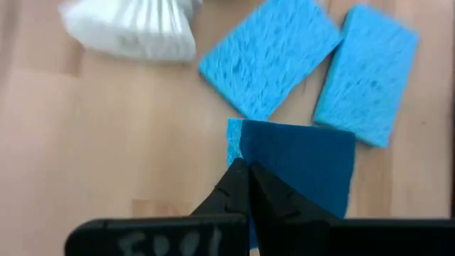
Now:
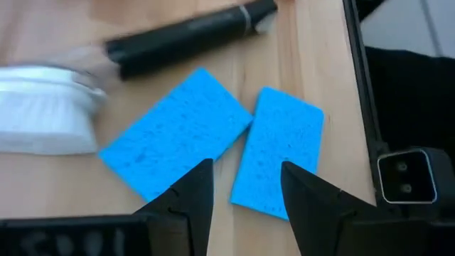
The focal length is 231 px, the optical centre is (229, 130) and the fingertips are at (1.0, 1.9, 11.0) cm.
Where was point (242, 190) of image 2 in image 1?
[329, 110]
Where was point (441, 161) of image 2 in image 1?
out of view
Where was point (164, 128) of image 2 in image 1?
[256, 41]
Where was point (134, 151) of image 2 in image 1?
[229, 63]
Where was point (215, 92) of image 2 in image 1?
[306, 5]
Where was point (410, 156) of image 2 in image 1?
out of view
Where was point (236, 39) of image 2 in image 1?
out of view
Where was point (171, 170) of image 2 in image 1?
[264, 85]
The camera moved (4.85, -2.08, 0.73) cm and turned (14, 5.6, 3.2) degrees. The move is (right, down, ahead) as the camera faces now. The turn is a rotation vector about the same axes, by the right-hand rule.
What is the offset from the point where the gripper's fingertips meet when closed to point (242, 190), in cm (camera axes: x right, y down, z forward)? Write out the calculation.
Match in image 1: (329, 110)
Lens distortion: small
With the camera's turn undone = (329, 110) rotated by (-14, -5.6, -3.2) degrees = (304, 162)
Disparity in x = 304 − 242 = 62 px
Pixels from centre = 304 − 229 = 75 px
Depth = (focal length × move right − pixels from centre × move ahead) ÷ disparity = (231 × 4.85 − 75 × 0.73) ÷ 62 = (1120.35 − 54.75) ÷ 62 = 1065.6 ÷ 62 = 17.2 cm
Right of the camera = (x − centre x) × depth ÷ focal length = (242 − 229) × 17.2 ÷ 231 = 1.0 cm
Down from the camera = (y − centre y) × depth ÷ focal length = (190 − 130) × 17.2 ÷ 231 = 4.5 cm
Offset = (right, down, depth) − fingertips = (1.0, 4.5, 17.2) − (1.0, 1.9, 11.0) = (0.0, 2.6, 6.2) cm
Between the fingers? no
